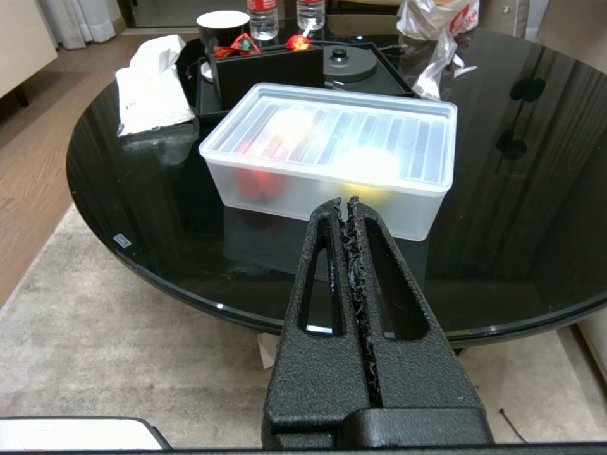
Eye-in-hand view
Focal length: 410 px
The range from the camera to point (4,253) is 102.3 centimetres.
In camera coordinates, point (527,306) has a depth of 37.8 centimetres.
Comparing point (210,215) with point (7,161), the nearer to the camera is point (210,215).
